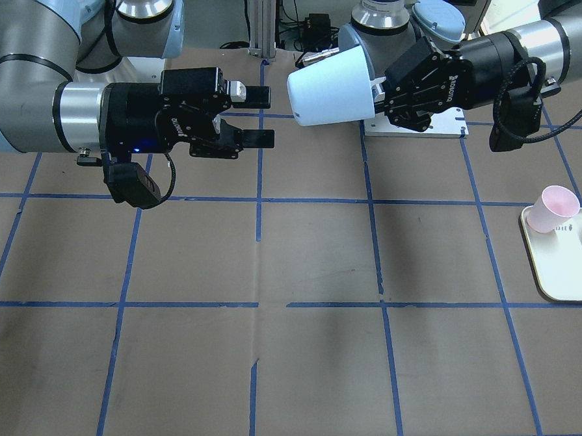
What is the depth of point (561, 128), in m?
1.113
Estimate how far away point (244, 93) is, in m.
0.444
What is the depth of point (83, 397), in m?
0.757
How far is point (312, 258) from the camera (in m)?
0.906
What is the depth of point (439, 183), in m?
1.016
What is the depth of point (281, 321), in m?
0.834
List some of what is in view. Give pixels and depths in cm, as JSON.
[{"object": "cream plastic tray", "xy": [564, 262], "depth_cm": 92.6}, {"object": "pink cup", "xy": [556, 205], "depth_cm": 94.3}]
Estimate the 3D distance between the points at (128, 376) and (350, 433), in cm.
38.8
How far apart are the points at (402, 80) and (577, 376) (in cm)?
65.7
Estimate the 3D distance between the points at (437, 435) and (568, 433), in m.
0.225
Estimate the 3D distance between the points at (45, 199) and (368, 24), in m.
0.743
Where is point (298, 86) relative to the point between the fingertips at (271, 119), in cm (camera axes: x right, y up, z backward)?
3.0, 3.0, 2.1
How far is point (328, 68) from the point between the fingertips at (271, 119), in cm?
8.1
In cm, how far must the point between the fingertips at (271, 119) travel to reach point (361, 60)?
11.3
